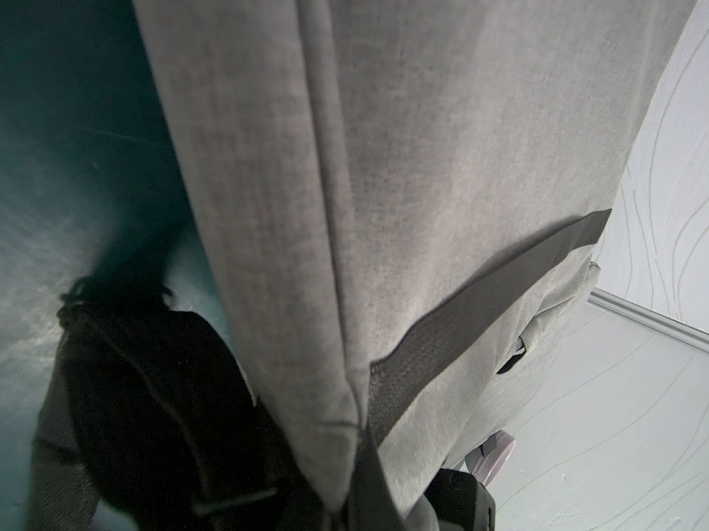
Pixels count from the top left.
distance from camera to the spot at 680,104: 39 cm
foreground pick, the spot at 623,337 vs the spot at 352,411: The spot at 352,411
distance the spot at 680,104 to the spot at 630,405: 59 cm
